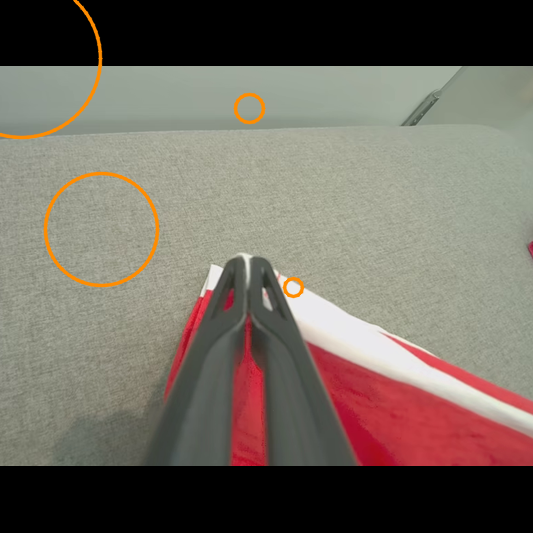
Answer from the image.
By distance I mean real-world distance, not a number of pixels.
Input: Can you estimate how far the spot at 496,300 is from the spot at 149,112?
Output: 48.3 cm
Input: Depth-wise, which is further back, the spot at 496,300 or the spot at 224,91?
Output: The spot at 224,91
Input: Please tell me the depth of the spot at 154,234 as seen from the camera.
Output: 19.5 cm
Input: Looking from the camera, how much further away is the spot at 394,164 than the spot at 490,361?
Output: 7.9 cm
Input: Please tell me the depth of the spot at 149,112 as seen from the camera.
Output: 47.5 cm
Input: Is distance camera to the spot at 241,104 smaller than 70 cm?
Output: Yes
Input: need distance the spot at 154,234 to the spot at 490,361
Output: 24.7 cm
